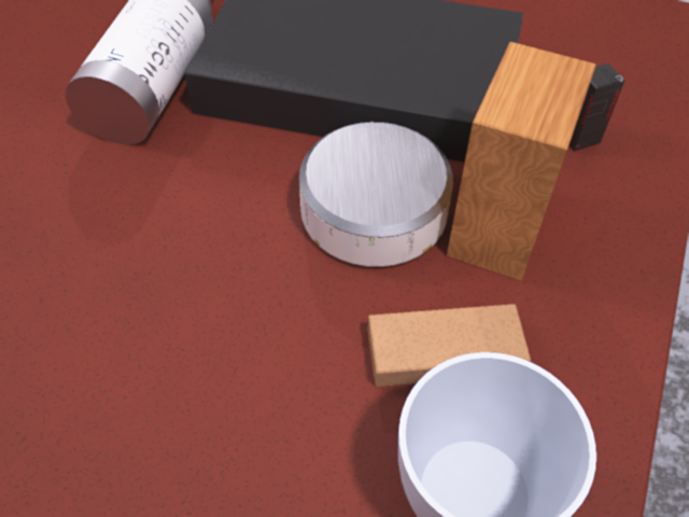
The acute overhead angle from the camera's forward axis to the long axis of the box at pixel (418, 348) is 84°.
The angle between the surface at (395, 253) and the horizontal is 90°.
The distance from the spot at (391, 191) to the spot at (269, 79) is 0.115 metres.
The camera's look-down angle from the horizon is 54°.
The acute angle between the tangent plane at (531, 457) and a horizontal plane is 71°.
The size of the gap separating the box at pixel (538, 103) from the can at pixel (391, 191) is 0.007 metres.
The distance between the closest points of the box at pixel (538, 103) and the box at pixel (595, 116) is 0.047 metres.
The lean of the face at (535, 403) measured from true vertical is 6°.
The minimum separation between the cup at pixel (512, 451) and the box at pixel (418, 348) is 0.027 metres.
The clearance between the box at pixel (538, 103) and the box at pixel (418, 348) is 0.026 metres.
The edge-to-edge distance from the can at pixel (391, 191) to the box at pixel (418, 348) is 0.037 metres.
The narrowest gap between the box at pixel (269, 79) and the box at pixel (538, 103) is 0.012 metres.
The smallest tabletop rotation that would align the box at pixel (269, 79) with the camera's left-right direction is 14°.
